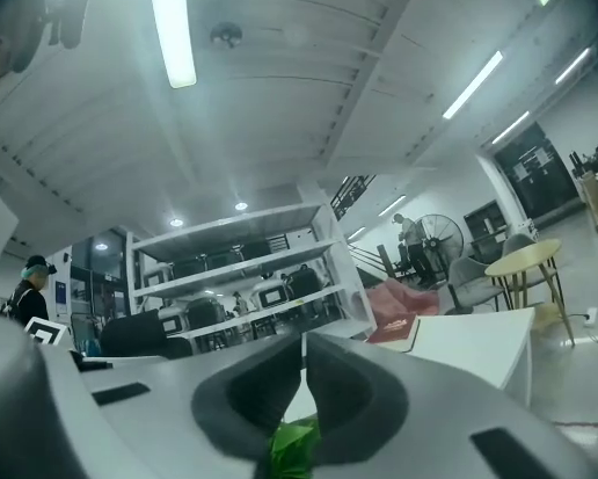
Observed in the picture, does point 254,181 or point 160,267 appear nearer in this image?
point 160,267

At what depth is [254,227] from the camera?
1792 millimetres

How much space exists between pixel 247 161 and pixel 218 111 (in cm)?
82.6

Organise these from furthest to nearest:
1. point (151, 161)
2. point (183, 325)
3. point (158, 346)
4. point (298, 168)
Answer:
point (298, 168), point (151, 161), point (183, 325), point (158, 346)

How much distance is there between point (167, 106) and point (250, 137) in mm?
968

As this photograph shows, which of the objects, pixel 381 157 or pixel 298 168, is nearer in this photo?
pixel 298 168

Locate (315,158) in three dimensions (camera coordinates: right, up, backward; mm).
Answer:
(258, 1266, -2590)

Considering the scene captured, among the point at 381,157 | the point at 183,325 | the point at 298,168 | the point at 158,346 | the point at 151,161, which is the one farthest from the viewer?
the point at 381,157

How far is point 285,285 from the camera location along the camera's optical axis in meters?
1.519

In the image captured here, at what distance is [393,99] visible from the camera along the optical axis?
69.27 inches

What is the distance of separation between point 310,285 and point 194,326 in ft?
3.473

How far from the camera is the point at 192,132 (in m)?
1.548

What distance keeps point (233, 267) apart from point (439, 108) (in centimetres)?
360.2

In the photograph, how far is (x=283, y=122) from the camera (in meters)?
1.830

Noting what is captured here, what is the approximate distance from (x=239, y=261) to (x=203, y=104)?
1.535 m

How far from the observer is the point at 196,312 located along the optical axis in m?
1.271

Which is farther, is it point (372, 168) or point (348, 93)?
point (372, 168)

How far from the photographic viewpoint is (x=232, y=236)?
1.783 metres

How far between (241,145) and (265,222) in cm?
106.6

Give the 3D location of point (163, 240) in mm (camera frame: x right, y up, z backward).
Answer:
(-1199, 0, -1336)

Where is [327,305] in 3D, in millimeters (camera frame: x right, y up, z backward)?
(694, -1618, -4070)

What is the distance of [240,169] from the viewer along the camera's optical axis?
2273 mm

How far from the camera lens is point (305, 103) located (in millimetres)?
1661
